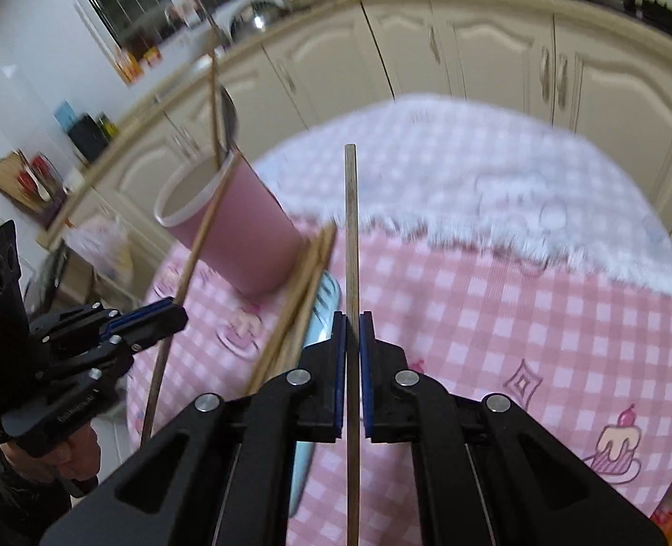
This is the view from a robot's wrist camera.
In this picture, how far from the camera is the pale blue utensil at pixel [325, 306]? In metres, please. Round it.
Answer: About 0.22 m.
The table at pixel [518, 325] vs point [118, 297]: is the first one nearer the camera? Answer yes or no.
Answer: Yes.
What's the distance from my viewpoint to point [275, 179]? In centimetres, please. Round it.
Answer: About 34 cm.
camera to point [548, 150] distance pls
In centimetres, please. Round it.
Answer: About 20 cm.
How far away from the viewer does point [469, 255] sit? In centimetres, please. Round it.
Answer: About 20 cm.
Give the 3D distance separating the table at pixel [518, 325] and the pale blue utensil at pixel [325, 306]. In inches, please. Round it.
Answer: About 5 in.
